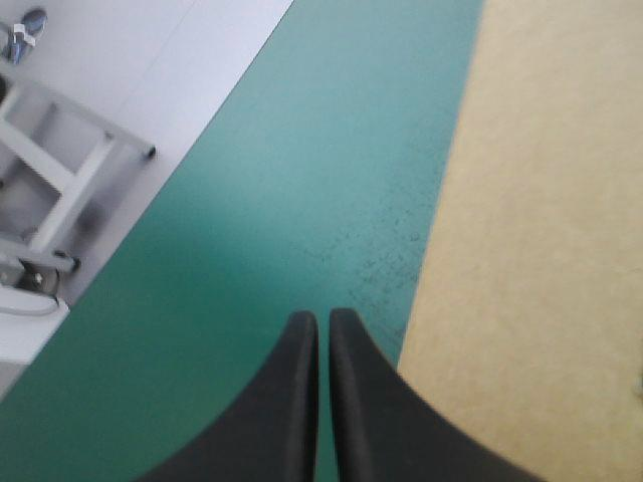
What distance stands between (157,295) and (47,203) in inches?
86.95

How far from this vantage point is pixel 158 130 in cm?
220.4

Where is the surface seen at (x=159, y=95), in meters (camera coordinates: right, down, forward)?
(-0.728, -0.555, 2.299)

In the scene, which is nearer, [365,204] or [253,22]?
[365,204]

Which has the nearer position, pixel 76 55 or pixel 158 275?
pixel 158 275

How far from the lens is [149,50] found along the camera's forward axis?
8.116 feet

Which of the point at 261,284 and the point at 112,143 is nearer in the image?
the point at 261,284

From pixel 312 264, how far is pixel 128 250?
0.945ft

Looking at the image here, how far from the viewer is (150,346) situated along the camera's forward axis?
22.60 inches

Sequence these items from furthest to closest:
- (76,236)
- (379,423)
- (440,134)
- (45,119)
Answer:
1. (45,119)
2. (76,236)
3. (440,134)
4. (379,423)

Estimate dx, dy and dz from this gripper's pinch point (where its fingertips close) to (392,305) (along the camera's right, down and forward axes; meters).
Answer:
(0.065, 0.049, 0.325)

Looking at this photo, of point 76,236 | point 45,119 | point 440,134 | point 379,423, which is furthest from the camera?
point 45,119

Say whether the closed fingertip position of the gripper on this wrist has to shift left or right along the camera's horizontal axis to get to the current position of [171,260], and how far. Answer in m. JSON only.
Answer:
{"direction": "left", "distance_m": 0.180}

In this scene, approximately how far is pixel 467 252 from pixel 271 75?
1.187 feet

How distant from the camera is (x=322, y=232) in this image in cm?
51.2

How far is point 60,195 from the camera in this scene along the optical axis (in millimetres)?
2426

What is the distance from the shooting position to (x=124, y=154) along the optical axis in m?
2.235

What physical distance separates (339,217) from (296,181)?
0.076 m

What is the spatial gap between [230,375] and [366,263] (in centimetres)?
18.0

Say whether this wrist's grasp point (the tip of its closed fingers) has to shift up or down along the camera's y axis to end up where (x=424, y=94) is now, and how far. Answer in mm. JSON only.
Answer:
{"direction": "up", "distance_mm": 155}

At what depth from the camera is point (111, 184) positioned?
7.130 feet

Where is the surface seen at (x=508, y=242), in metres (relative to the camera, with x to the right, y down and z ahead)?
(0.148, 0.020, 0.387)

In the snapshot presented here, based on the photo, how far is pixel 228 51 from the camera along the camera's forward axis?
212.2 cm

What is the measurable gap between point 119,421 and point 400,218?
385 millimetres

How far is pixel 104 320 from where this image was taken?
629mm

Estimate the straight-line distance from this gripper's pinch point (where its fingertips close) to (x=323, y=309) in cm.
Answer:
36.4

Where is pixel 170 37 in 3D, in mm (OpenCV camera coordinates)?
(-707, -860, 2404)
